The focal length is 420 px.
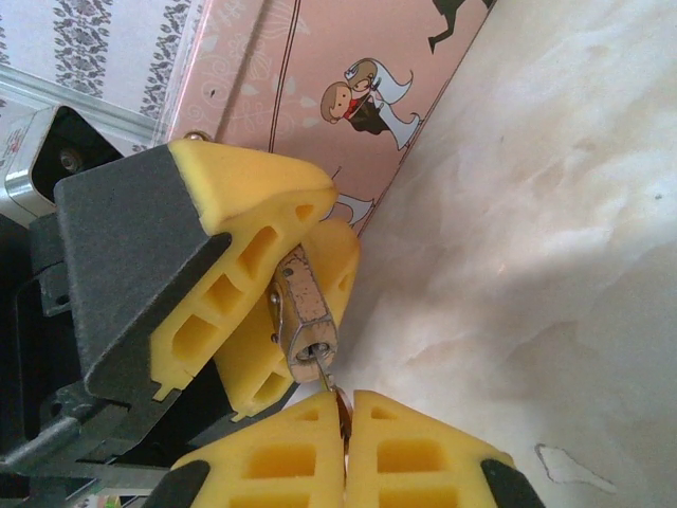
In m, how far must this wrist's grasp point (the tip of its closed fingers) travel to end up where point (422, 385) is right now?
0.044

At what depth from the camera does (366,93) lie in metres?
0.143

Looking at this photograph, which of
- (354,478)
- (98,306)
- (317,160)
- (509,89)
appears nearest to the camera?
(354,478)

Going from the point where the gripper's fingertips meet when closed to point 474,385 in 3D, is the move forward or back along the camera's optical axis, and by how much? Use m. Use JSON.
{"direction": "forward", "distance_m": 0.019}

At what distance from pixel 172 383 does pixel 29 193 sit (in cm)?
8.6

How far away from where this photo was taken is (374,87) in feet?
0.470

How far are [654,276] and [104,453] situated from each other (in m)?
0.119

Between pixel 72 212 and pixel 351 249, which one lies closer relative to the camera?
pixel 72 212

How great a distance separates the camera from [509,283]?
110mm

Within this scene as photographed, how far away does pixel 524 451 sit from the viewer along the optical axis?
0.096 metres

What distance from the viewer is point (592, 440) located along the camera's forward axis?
84mm

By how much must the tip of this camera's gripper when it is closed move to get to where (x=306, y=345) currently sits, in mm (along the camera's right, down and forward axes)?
(-8, -15, 3)

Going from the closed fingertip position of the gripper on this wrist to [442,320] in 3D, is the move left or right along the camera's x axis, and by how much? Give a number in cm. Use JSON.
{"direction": "right", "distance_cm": 3.1}

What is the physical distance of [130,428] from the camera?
88 millimetres

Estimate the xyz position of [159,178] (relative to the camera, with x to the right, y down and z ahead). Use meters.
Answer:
(-0.042, -0.019, 0.096)

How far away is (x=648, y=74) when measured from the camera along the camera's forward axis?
9.1 centimetres

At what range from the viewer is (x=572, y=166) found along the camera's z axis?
102 mm

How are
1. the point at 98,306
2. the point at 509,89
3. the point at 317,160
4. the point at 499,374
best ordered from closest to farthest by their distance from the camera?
the point at 98,306
the point at 499,374
the point at 509,89
the point at 317,160

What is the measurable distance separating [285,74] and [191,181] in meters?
0.053

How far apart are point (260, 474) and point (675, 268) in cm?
8.5

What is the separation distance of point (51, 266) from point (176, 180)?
39 millimetres

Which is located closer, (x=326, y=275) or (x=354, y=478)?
(x=354, y=478)

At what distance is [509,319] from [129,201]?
97 millimetres

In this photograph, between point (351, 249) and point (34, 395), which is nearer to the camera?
point (34, 395)

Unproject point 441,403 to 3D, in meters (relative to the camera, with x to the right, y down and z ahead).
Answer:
(0.030, 0.042, 0.120)

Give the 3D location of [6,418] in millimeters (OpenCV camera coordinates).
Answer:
(-66, 32, 82)

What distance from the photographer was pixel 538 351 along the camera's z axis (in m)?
0.098
